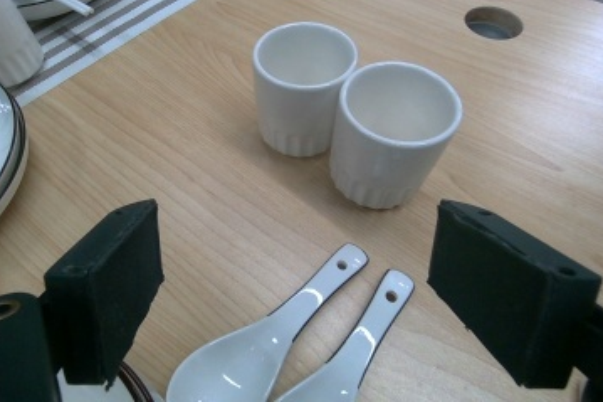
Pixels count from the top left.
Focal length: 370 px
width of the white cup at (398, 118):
59 mm
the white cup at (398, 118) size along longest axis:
85 mm
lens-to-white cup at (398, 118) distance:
226 mm
